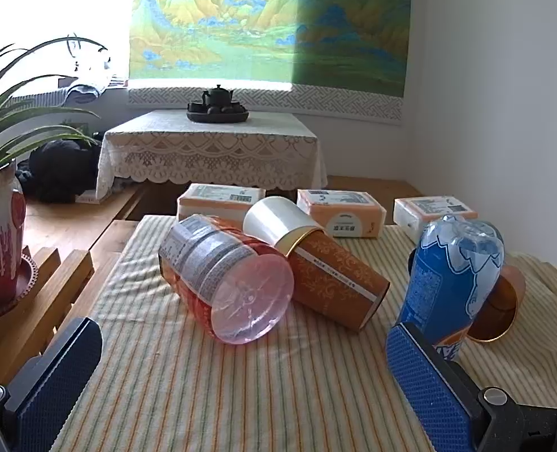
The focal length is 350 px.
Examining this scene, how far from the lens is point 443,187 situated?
1.513 meters

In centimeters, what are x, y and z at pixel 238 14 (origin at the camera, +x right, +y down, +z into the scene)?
(-17.2, -102.6, 145.7)

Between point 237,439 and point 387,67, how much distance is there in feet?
5.992

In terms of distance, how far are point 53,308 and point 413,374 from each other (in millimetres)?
353

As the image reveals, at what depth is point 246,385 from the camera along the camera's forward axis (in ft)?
0.762

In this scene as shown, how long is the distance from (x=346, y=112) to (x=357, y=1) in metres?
0.599

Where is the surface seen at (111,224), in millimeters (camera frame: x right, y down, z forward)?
(-563, -2, 1083)

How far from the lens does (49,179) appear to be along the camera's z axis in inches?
46.93

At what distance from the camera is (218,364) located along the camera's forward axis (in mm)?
247

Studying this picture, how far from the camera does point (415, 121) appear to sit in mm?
1746

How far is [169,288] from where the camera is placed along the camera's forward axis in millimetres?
328

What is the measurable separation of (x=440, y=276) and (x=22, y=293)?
1.268 feet

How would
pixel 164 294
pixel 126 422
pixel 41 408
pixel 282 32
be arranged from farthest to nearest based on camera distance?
pixel 282 32, pixel 164 294, pixel 126 422, pixel 41 408

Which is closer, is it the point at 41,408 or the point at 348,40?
the point at 41,408

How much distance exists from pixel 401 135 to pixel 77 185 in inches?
63.75

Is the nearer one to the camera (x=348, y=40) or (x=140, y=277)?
(x=140, y=277)

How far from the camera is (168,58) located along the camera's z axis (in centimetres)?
152.0

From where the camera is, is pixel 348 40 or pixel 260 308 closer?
pixel 260 308

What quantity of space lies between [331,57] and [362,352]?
163.0 centimetres

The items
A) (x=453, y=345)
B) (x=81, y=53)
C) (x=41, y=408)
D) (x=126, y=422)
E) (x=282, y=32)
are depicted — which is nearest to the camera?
(x=41, y=408)

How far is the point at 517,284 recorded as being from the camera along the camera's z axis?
0.271m

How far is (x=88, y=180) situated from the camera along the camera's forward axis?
1.204 metres

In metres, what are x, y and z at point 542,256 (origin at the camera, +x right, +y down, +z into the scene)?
(0.861, 0.103, 0.889)
